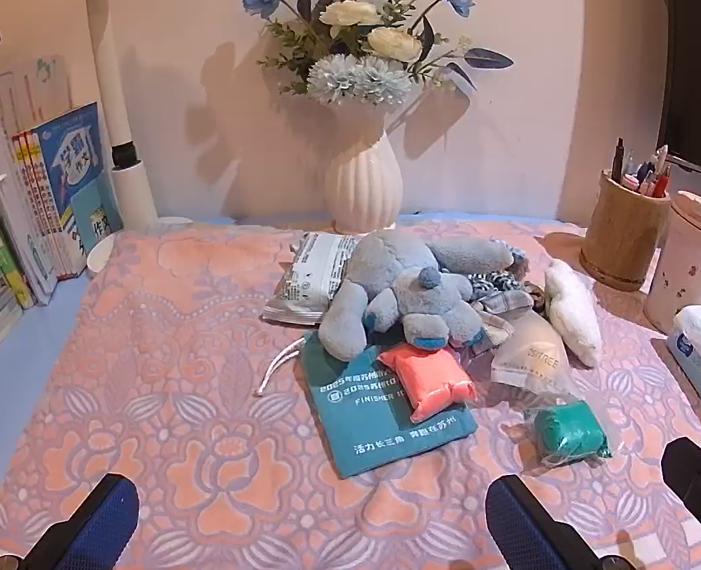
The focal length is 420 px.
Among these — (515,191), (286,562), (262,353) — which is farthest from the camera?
(515,191)

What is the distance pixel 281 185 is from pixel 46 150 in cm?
31.8

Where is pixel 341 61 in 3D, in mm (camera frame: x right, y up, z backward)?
(-4, 234, -391)

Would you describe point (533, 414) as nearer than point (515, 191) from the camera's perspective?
Yes

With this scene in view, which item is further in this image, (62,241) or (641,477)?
(62,241)

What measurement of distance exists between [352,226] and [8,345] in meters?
0.426

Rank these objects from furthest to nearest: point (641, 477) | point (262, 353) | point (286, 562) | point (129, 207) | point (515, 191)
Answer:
point (515, 191), point (129, 207), point (262, 353), point (641, 477), point (286, 562)

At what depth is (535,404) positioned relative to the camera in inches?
10.72

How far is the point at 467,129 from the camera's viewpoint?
0.531 m

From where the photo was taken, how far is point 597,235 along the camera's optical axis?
1.391ft

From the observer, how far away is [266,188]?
1.870 feet

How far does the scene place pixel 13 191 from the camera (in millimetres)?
353

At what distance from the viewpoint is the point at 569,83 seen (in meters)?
0.483

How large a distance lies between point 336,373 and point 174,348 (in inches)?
5.55

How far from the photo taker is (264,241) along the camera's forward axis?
475 mm

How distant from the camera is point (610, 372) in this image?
30.9 cm

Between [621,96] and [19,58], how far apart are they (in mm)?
872

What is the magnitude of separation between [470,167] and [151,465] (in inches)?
20.83

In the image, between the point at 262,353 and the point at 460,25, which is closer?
the point at 262,353

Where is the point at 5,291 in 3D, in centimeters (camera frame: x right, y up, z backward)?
(-40.1, 1.2, -36.7)

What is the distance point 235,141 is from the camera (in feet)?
1.738

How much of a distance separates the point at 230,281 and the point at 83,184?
27.8 cm

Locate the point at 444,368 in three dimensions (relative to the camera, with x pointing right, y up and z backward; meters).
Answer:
(0.060, -0.052, -0.257)
